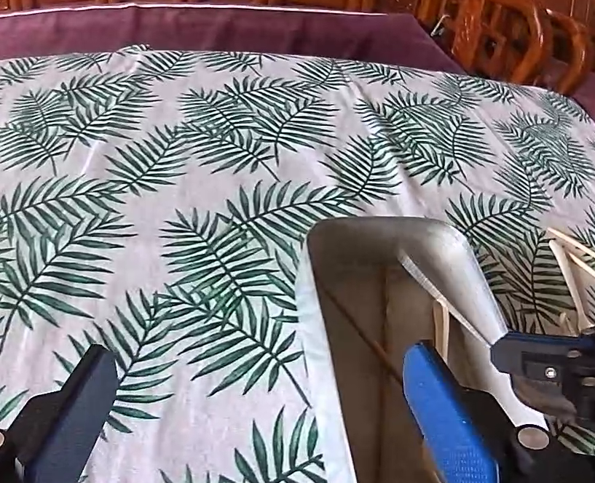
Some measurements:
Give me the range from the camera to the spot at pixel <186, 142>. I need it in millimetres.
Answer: 422
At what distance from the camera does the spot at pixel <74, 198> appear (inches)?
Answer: 13.7
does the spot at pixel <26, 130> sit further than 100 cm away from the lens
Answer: No
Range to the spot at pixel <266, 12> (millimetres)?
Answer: 1018
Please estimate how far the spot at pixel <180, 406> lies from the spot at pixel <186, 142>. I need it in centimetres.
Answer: 26.5
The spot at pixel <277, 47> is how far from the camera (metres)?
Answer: 0.867
